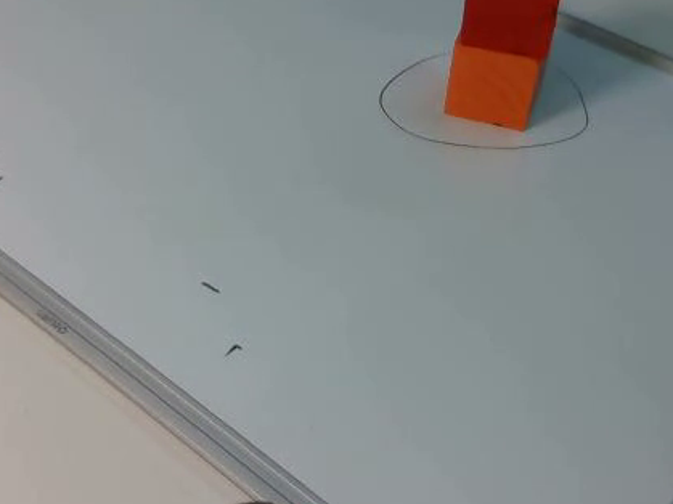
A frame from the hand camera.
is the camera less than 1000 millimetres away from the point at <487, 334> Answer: Yes.
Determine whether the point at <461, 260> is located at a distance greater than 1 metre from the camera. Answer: No.
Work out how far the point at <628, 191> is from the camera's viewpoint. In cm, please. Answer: 55.2 centimetres.
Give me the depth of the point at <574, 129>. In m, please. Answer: 0.588 metres.
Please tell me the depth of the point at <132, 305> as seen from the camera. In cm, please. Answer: 49.9 centimetres.
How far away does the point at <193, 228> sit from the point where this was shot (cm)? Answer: 53.5 centimetres.
